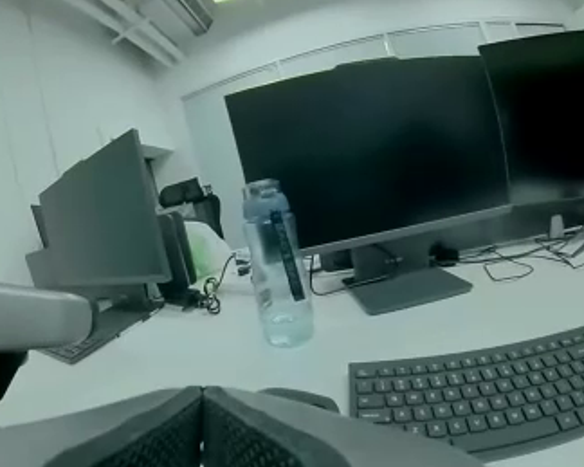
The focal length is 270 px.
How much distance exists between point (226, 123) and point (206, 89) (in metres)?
0.489

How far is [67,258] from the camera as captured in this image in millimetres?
623

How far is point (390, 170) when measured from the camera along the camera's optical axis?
0.509 metres

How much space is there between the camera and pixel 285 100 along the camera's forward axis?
0.473 m

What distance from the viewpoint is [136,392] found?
313 millimetres

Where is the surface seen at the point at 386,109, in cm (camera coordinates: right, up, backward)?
(17.8, 22.3, -49.3)

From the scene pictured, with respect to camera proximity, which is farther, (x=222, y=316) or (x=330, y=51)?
(x=330, y=51)

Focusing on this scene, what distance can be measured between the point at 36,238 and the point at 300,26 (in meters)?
3.183

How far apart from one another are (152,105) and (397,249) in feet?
10.221

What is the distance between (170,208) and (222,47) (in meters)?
2.171

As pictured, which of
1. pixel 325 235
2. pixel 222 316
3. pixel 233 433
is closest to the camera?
pixel 233 433

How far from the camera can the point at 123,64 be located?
222.1 centimetres

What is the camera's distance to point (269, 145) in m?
0.480

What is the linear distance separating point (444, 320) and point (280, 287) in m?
0.265

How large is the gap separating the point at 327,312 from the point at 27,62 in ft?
7.345

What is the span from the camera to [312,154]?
49.1cm

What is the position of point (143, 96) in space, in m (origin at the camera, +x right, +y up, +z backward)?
(-1.523, 1.558, -2.525)

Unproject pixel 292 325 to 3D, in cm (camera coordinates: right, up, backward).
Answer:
(0.5, -13.9, -40.7)

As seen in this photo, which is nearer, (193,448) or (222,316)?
(193,448)

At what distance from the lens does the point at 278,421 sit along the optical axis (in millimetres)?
75

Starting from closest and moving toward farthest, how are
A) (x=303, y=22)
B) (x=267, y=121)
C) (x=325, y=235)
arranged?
(x=267, y=121) → (x=325, y=235) → (x=303, y=22)

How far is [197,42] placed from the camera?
2768mm

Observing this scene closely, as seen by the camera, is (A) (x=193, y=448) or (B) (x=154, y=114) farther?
(B) (x=154, y=114)
